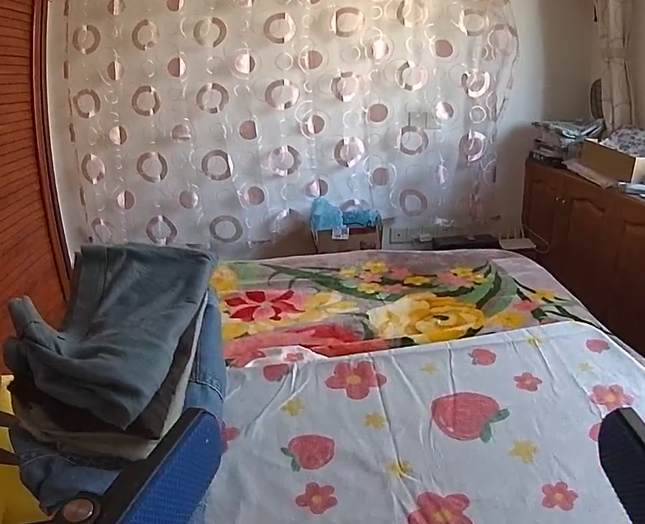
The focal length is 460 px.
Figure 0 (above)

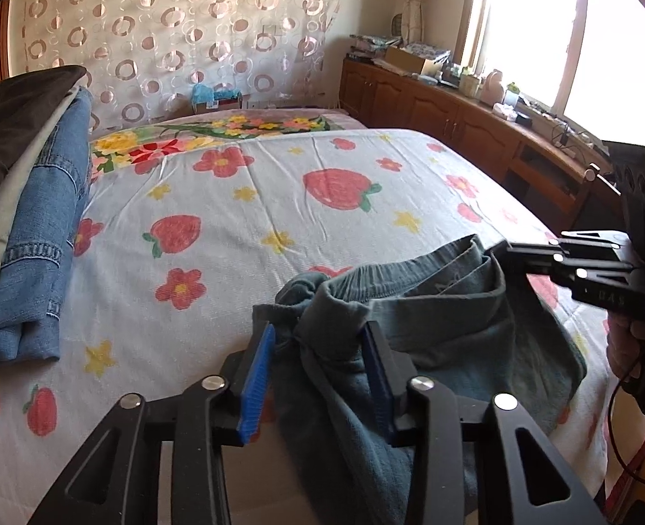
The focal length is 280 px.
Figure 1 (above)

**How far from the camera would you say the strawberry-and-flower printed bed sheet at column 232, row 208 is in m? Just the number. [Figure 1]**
0.23

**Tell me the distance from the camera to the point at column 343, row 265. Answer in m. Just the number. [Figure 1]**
0.20

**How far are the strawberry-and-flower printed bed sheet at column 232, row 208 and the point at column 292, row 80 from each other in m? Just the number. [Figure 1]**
1.88

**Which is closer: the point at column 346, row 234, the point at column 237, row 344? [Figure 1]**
point at column 237, row 344

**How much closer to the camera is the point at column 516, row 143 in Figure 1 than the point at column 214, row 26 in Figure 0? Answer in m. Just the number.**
0.85

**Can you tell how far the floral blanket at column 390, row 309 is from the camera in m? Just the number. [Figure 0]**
1.17

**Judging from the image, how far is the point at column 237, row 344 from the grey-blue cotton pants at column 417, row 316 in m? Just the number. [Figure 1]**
0.10

